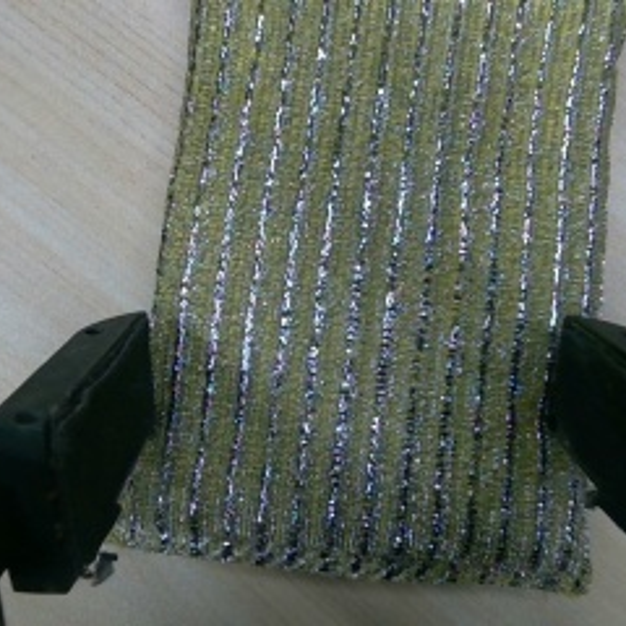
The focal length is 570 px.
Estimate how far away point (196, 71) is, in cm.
11.9
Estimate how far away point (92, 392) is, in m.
0.07
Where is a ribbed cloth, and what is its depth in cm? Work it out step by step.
Pixel: (382, 251)
Edges: (160, 262), (597, 297)
Size in pixels = √((597 - 160)² + (297 - 262)²) = 438 px
Physical size ≈ 8.4 cm
Distance = focal length · physical size / size in pixels = 570 · 8.4 / 438 = 10.9 cm
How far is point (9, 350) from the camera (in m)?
0.12
